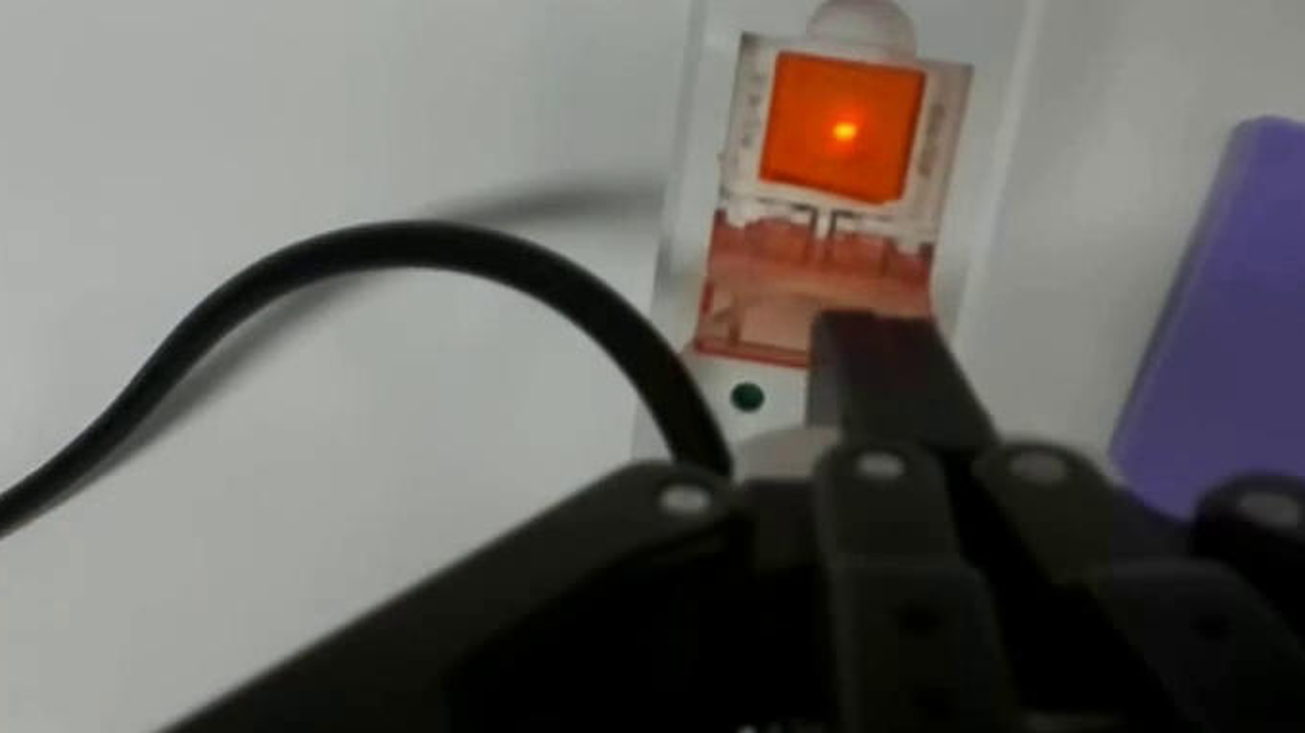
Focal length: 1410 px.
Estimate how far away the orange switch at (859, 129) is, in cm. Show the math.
Physical size ~ 2.1 cm
Opposite edges: (768, 115), (914, 139)
Apparent size = sqrt((914 - 768)**2 + (139 - 115)**2) = 148 px
Depth = focal length * physical size / apparent size = 1410 * 2.1 / 148 = 20.0 cm
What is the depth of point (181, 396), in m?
0.281
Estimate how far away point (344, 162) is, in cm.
25.9
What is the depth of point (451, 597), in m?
0.107
